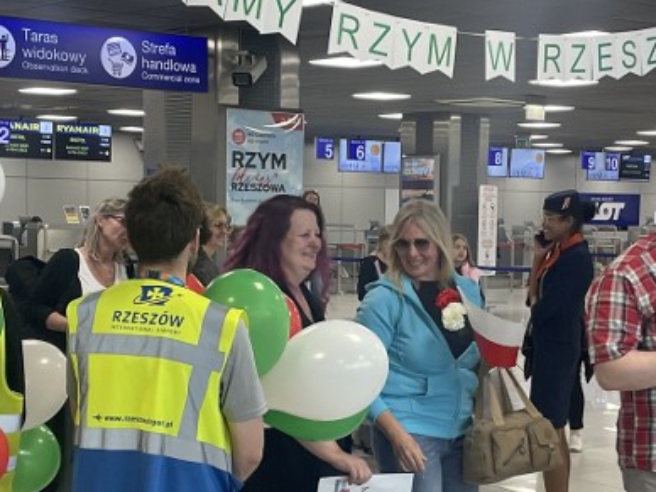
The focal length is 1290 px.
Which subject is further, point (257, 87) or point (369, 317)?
point (257, 87)

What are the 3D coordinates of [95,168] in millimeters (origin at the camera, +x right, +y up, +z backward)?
(-4516, 1503, -25127)

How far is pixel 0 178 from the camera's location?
8.77ft

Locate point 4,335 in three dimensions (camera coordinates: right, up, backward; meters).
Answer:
(-0.73, -0.20, -2.88)

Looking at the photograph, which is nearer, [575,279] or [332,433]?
[332,433]

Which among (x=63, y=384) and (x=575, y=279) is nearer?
(x=63, y=384)

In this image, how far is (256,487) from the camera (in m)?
3.45

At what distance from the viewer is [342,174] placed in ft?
93.2

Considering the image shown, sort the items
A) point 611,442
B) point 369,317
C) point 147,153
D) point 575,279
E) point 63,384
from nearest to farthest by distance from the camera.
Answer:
point 63,384
point 369,317
point 575,279
point 611,442
point 147,153

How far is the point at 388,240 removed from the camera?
383 cm

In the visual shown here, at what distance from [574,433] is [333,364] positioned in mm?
5204

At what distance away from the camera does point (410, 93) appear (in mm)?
16502

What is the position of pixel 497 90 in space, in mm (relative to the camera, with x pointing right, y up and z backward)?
(2122, 1937, -16259)

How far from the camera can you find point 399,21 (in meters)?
3.99

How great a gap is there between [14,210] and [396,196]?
900cm

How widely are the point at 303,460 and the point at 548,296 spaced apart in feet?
6.20

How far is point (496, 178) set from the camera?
28.7 meters

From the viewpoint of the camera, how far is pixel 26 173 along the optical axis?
944 inches

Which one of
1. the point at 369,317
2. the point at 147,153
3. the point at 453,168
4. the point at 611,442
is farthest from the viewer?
the point at 453,168

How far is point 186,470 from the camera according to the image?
104 inches

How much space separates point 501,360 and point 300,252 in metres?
0.69

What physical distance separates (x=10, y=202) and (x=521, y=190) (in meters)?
12.6

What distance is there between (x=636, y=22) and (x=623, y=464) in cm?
690
